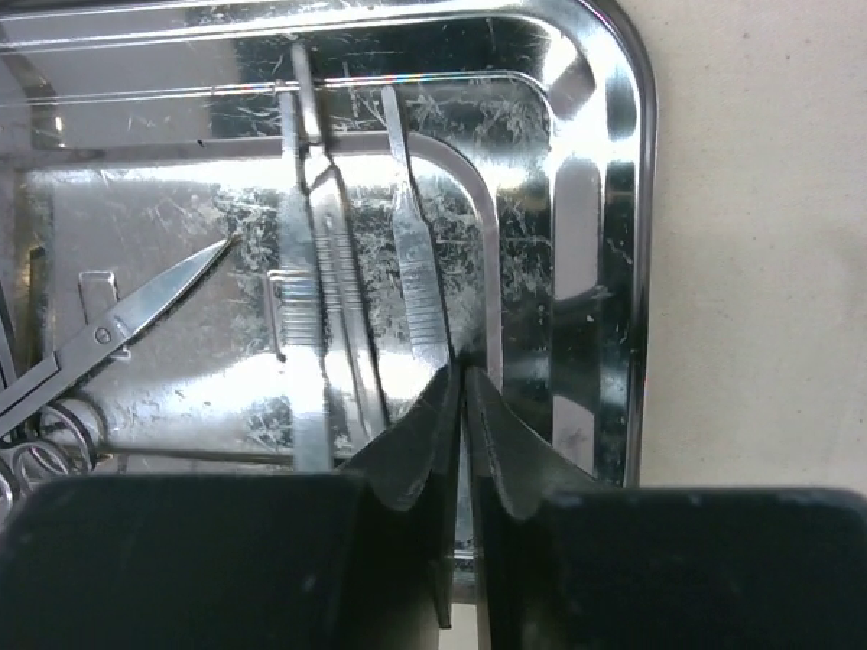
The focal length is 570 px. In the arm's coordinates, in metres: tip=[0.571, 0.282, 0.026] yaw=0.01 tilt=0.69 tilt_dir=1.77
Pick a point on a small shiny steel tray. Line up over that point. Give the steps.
Small shiny steel tray: at (135, 107)
Spot straight below the gripper: (461, 380)
Gap right in the image ≈ -0.085 m
Gap up in the image ≈ 0.071 m
Image right, in the arm's axes = (cos(yaw), sin(yaw)) = (cos(0.01), sin(0.01)) = (1.000, 0.010)
Image up, in the arm's axes = (-sin(yaw), cos(yaw)) = (-0.010, 1.000)
Move = gap right * image right + gap up * image up = -0.085 * (1.000, 0.010) + 0.071 * (-0.010, 1.000) = (-0.086, 0.070) m
New position = tip + move = (0.571, 0.282) + (-0.086, 0.070) = (0.485, 0.352) m
Length of the move = sqrt((-0.086)^2 + 0.070^2) = 0.111 m
Lined up to begin with (within 0.02 m)? 0.111 >= 0.02, so no
